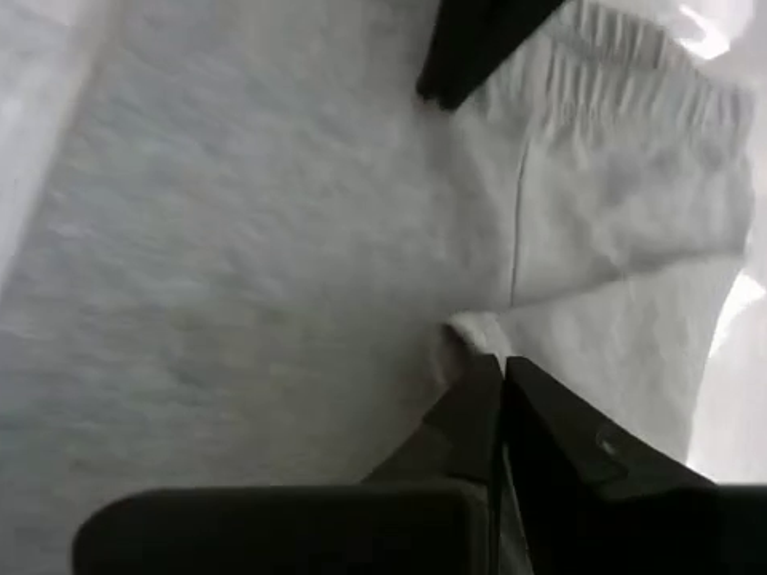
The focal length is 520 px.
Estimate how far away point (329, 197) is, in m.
0.14
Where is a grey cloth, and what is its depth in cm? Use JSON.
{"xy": [283, 214], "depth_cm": 12.9}
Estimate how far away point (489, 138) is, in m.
0.15
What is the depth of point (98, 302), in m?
0.11
